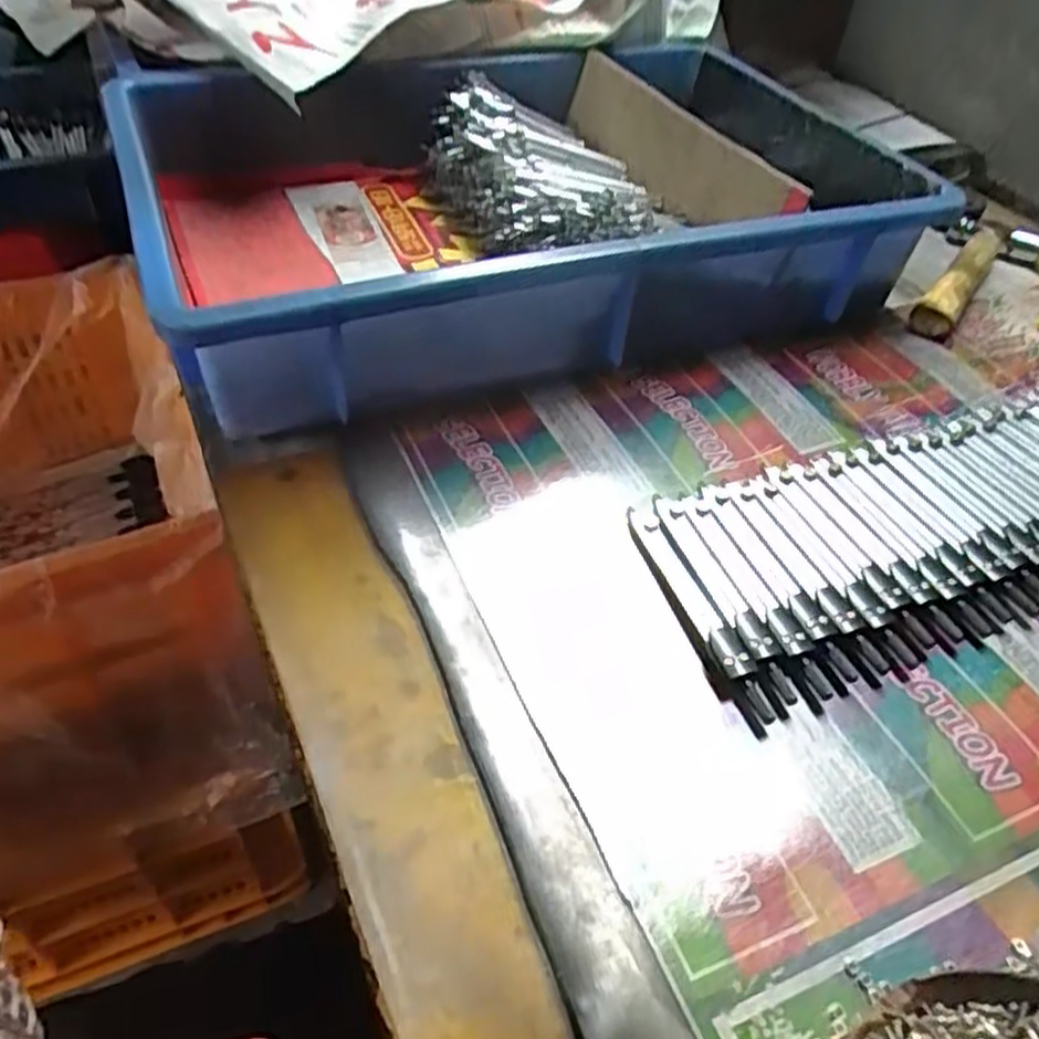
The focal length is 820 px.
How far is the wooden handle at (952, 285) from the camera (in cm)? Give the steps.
Edges: (991, 227), (922, 336)
Real size ≈ 8.3 cm
Size in the image = √((991 - 922)² + (336 - 227)²) = 129 px
Depth = focal length · real size / size in the image = 820 · 8.3 / 129 = 52.8 cm
